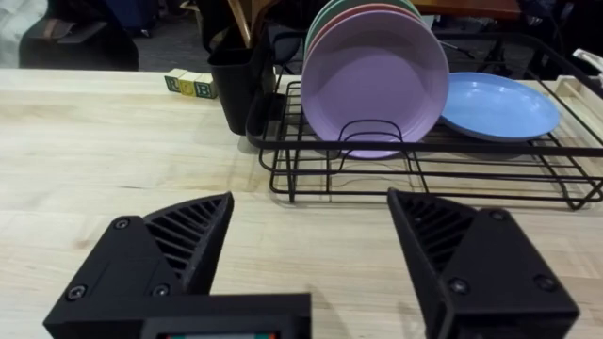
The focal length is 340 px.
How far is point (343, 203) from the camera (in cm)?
39.5
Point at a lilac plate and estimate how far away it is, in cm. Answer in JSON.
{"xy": [375, 69], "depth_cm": 42.1}
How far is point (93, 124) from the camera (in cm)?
52.4
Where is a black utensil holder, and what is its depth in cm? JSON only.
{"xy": [243, 75], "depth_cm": 38.2}
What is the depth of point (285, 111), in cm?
51.4
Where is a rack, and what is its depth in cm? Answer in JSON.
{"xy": [545, 169], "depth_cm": 43.8}
